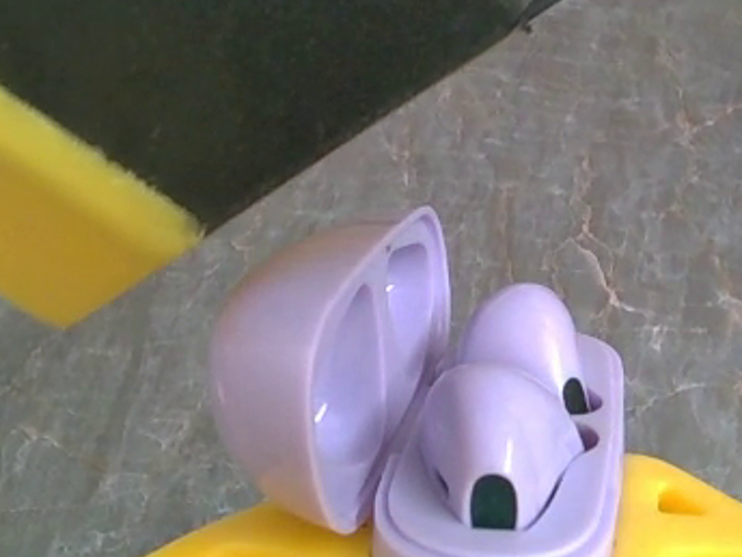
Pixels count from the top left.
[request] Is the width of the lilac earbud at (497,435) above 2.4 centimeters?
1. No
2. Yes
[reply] 1
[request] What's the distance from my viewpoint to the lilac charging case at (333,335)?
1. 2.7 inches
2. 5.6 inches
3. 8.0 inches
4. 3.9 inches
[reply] 1
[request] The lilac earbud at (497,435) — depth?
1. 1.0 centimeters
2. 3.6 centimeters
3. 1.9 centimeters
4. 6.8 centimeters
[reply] 4
